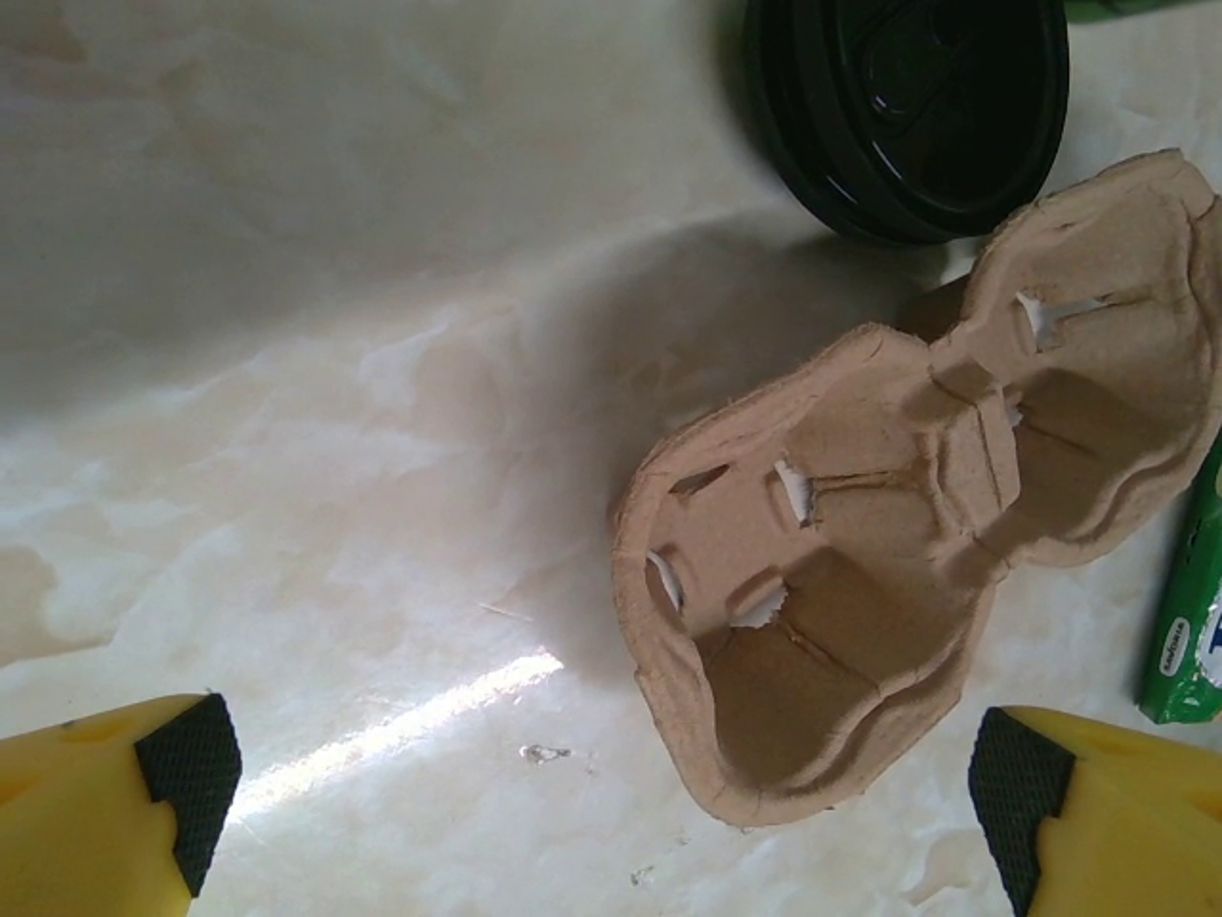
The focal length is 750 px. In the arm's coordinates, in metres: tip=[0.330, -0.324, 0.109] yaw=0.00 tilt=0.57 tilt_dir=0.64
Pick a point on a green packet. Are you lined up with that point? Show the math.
Green packet: at (1188, 621)
Spot straight below the gripper: (422, 565)
Gap right in the image ~ 0.294 m
Gap up in the image ~ -0.051 m
Image right, in the arm's axes = (cos(yaw), sin(yaw)) = (cos(0.00), sin(0.00)) = (1.000, 0.000)
Image up, in the arm's axes = (-sin(yaw), cos(yaw)) = (0.000, 1.000)
Move = gap right * image right + gap up * image up = 0.294 * (1.000, 0.000) + (-0.051) * (0.000, 1.000) = (0.294, -0.051) m
Goal = tip + move = (0.330, -0.324) + (0.294, -0.051) = (0.624, -0.375) m
Length of the move = sqrt(0.294**2 + (-0.051)**2) = 0.298 m
Lined up (within 0.02 m)? 0.298 >= 0.02, so no
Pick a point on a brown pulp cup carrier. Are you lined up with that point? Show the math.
Brown pulp cup carrier: at (898, 554)
Spot straight below the gripper: (422, 565)
Gap right in the image ~ 0.122 m
Gap up in the image ~ -0.004 m
Image right, in the arm's axes = (cos(yaw), sin(yaw)) = (cos(0.00), sin(0.00)) = (1.000, 0.000)
Image up, in the arm's axes = (-sin(yaw), cos(yaw)) = (0.000, 1.000)
Move = gap right * image right + gap up * image up = 0.122 * (1.000, 0.000) + (-0.004) * (0.000, 1.000) = (0.122, -0.004) m
Goal = tip + move = (0.330, -0.324) + (0.122, -0.004) = (0.452, -0.328) m
Length of the move = sqrt(0.122**2 + (-0.004)**2) = 0.122 m
Lined up (within 0.02 m)? 0.122 >= 0.02, so no
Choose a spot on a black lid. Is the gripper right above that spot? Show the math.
Black lid: at (905, 106)
Spot straight below the gripper: (422, 565)
Gap right in the image ~ 0.119 m
Gap up in the image ~ 0.113 m
Image right, in the arm's axes = (cos(yaw), sin(yaw)) = (cos(0.00), sin(0.00)) = (1.000, 0.000)
Image up, in the arm's axes = (-sin(yaw), cos(yaw)) = (0.000, 1.000)
Move = gap right * image right + gap up * image up = 0.119 * (1.000, 0.000) + 0.113 * (0.000, 1.000) = (0.119, 0.113) m
Goal = tip + move = (0.330, -0.324) + (0.119, 0.113) = (0.449, -0.211) m
Length of the move = sqrt(0.119**2 + 0.113**2) = 0.164 m
Lined up (within 0.02 m)? 0.164 >= 0.02, so no
